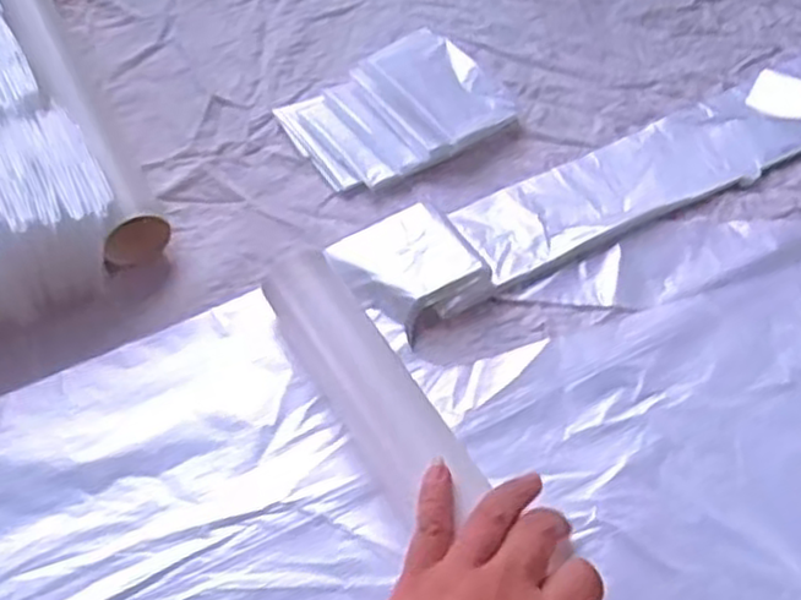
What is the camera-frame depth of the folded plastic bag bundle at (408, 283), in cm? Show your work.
Opposite edges: (324, 250), (493, 290)
True span parallel to the image plane: about 9.6 cm
Span in the image = sqrt((493 - 324)^2 + (290 - 250)^2) = 174 px
Focal length: about 850 px
Distance from the camera = focal length * true span / span in the image = 850 * 9.6 / 174 = 46.9 cm
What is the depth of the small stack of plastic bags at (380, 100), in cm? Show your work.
Opposite edges: (312, 163), (481, 68)
True span parallel to the image plane: about 12.4 cm
Span in the image = sqrt((481 - 312)^2 + (163 - 68)^2) = 194 px
Distance from the camera = focal length * true span / span in the image = 850 * 12.4 / 194 = 54.3 cm
